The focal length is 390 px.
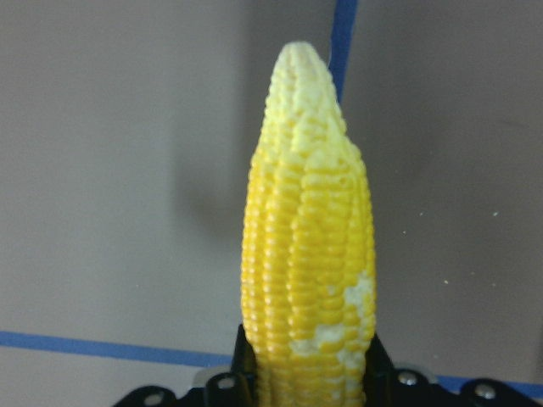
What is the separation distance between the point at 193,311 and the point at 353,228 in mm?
135

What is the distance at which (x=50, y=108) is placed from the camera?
19.6 cm

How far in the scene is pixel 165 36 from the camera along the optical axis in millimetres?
189

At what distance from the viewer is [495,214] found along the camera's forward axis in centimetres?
21.2

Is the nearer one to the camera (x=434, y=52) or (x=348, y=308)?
(x=348, y=308)

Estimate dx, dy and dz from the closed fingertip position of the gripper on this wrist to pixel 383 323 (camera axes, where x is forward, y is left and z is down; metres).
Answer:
(0.065, -0.051, 0.010)

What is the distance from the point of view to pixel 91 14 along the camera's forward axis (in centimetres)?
18.6

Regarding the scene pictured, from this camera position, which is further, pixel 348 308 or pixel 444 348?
pixel 444 348

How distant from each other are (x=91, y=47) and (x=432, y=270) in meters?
0.21

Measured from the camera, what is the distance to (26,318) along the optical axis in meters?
0.22

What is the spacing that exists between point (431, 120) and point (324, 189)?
112 millimetres

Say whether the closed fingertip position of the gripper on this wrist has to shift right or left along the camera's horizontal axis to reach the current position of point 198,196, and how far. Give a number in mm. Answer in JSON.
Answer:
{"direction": "left", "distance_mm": 52}

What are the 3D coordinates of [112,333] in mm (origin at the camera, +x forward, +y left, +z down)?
(225, 92, 74)

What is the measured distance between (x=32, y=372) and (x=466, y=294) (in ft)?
0.84

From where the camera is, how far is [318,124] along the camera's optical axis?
119 millimetres

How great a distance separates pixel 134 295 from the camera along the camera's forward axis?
0.22 metres

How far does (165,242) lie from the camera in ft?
0.70

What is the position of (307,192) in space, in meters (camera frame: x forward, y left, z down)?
(0.116, -0.010, -0.004)

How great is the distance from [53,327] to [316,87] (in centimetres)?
20.3

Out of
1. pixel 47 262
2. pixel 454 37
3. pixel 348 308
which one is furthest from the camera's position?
pixel 47 262

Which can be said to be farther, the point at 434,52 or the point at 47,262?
the point at 47,262

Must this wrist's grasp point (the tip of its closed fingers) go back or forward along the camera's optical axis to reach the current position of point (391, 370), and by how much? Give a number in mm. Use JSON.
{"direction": "back", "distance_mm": 42}

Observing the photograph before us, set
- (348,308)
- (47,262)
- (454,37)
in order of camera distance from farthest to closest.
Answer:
1. (47,262)
2. (454,37)
3. (348,308)

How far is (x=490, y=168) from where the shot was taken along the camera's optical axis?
20.6cm

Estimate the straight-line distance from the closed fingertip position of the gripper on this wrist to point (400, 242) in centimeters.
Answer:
8.7

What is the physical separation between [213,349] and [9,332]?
0.12 meters

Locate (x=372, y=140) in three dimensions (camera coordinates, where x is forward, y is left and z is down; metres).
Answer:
(0.202, -0.050, -0.033)
